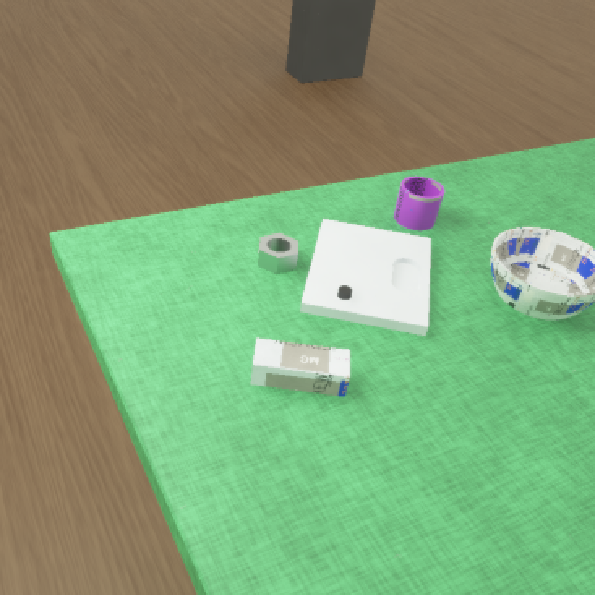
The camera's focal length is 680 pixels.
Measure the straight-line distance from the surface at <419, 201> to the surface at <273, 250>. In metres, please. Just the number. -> 0.173
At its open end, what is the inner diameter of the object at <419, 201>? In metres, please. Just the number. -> 0.042
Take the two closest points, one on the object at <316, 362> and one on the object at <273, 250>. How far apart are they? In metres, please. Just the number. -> 0.124
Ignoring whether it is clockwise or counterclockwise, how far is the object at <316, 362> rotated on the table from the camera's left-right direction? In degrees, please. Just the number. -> 3
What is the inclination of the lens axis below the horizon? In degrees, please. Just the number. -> 38
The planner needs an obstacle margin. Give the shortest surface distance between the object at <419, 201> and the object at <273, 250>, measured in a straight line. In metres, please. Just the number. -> 0.143
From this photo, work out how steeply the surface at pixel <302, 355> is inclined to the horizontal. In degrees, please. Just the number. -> 0
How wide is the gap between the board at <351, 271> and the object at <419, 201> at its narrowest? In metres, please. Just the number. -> 0.029
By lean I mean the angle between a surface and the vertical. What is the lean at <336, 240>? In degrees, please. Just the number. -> 90
